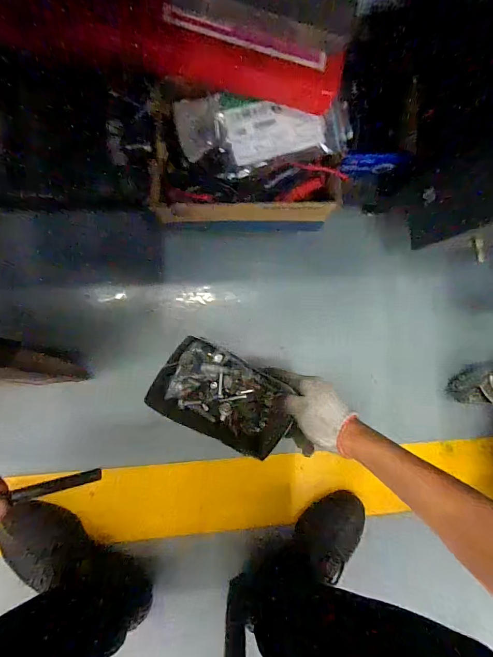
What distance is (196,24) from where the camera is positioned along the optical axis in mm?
400

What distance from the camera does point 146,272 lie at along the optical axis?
23.65 inches

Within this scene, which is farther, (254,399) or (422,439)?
(422,439)

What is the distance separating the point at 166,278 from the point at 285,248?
0.249m

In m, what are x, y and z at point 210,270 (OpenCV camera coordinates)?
(-0.073, -0.117, 0.668)

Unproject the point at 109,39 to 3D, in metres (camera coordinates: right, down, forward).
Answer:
(-0.163, -0.343, 0.389)

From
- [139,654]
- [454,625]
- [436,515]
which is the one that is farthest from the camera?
[139,654]

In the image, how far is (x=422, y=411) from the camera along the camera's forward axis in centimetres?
70.0

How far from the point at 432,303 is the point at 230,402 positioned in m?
0.450

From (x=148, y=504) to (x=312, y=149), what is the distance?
652mm

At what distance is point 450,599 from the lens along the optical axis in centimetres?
56.7

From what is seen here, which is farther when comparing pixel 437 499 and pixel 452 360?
pixel 452 360

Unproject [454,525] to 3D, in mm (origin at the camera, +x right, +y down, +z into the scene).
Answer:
(226, 214, 356)

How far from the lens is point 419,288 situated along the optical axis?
665 mm

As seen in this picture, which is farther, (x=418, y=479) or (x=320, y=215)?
(x=320, y=215)

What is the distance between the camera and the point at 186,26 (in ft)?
1.322

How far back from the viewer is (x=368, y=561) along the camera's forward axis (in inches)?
24.95

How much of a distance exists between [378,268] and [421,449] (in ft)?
1.300

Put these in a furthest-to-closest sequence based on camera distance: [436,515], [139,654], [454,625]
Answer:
[139,654], [454,625], [436,515]

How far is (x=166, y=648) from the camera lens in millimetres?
683

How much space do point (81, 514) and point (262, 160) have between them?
0.652m

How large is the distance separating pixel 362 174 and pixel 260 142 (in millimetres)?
219

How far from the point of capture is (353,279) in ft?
2.333
